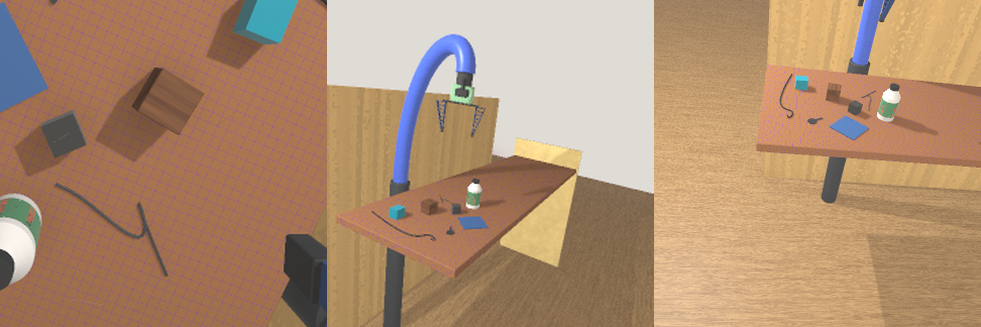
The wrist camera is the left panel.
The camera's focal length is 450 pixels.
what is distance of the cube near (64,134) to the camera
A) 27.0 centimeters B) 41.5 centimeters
B
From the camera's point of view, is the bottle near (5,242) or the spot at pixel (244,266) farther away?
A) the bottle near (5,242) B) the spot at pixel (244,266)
B
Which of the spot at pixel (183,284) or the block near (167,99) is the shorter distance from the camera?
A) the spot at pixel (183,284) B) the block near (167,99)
B
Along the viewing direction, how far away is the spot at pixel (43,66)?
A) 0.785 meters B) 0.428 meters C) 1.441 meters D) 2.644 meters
B
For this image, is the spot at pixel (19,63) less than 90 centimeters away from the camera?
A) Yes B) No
A
